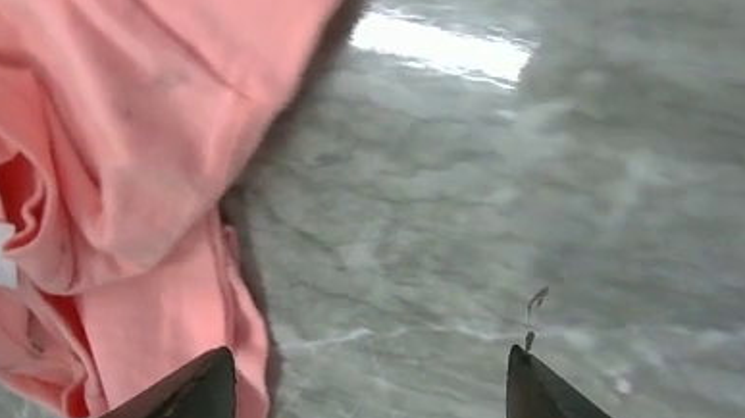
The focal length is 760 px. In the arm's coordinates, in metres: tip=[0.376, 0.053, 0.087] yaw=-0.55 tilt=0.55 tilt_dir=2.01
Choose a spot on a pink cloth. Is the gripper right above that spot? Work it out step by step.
Pink cloth: pixel (43, 26)
Where the gripper would land: (504, 207)
Gap right in the image: about -0.124 m
Gap up in the image: about 0.043 m
Image right, in the arm's axes = (cos(yaw), sin(yaw)) = (cos(-0.55), sin(-0.55)) = (0.853, -0.523)
Image up, in the arm's axes = (-sin(yaw), cos(yaw)) = (0.523, 0.853)
Move = gap right * image right + gap up * image up = -0.124 * (0.853, -0.523) + 0.043 * (0.523, 0.853) = (-0.083, 0.102) m
Target = tip + move = (0.376, 0.053) + (-0.083, 0.102) = (0.293, 0.155) m
Distance to move = sqrt((-0.083)^2 + 0.102^2) = 0.132 m
Lined up (within 0.02 m)? 0.132 >= 0.02, so no
